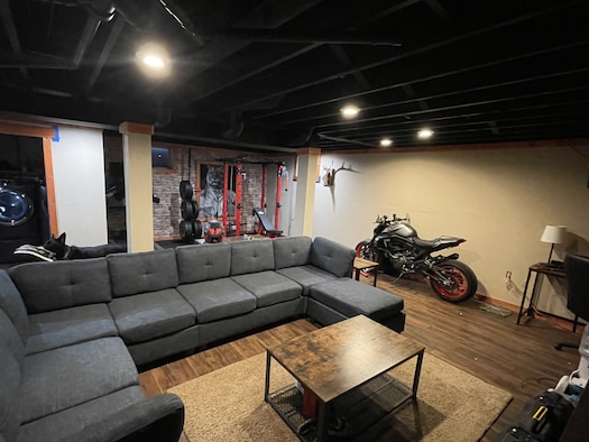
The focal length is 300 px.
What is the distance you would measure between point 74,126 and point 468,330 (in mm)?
6348

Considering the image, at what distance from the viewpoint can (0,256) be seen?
14.9 ft

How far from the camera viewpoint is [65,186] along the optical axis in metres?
4.60

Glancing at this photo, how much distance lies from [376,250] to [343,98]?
10.6 feet

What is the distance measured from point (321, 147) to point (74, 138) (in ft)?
15.1

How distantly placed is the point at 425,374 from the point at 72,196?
18.3ft

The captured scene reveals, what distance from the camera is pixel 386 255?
512 centimetres

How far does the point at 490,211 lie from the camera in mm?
4585

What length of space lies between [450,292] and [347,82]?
11.2 ft

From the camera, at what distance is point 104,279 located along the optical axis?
2.58 m

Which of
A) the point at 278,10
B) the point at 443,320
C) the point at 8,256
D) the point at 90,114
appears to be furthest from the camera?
the point at 8,256

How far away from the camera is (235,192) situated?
8.26 meters

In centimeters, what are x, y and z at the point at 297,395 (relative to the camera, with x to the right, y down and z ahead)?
(2, 134, 222)

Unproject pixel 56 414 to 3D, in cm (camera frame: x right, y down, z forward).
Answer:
(-120, 97, 135)

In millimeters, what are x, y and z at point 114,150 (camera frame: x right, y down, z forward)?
(-4018, -1556, 6335)

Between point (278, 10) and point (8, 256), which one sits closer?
point (278, 10)

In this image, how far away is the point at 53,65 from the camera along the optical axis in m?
2.09

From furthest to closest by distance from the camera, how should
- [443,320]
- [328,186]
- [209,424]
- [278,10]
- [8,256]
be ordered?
[328,186] → [8,256] → [443,320] → [209,424] → [278,10]

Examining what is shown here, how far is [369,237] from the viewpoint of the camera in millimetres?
6118

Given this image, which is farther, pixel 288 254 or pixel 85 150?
pixel 85 150

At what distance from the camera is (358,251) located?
582cm

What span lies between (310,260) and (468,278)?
218 centimetres
